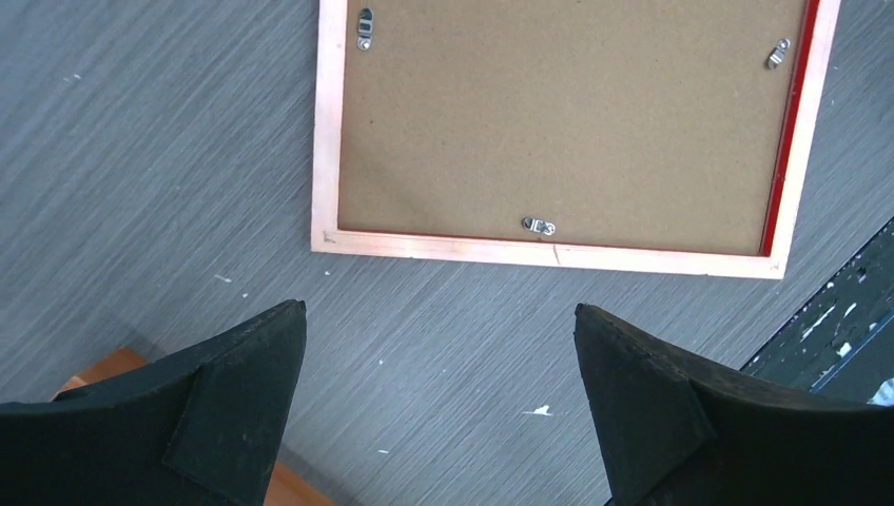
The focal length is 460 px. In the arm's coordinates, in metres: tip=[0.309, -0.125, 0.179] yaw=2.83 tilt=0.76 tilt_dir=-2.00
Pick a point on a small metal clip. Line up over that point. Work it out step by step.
Small metal clip: pixel (777, 55)
Where the gripper would land: (417, 255)
Gap right in the picture ≈ 0.252 m
Gap up in the picture ≈ 0.137 m
Picture right, in the arm's axes = (cos(yaw), sin(yaw)) = (cos(2.83), sin(2.83)) = (-0.952, 0.307)
Picture up, in the arm's axes = (-sin(yaw), cos(yaw)) = (-0.307, -0.952)
Move = gap right × picture right + gap up × picture up = 0.252 × (-0.952, 0.307) + 0.137 × (-0.307, -0.952) = (-0.282, -0.053) m
New position = tip + move = (0.309, -0.125) + (-0.282, -0.053) = (0.027, -0.178) m
Distance to move = √((-0.282)² + (-0.053)²) = 0.287 m
Lined up before the move (within 0.02 m)? 0.287 ≥ 0.02, so no
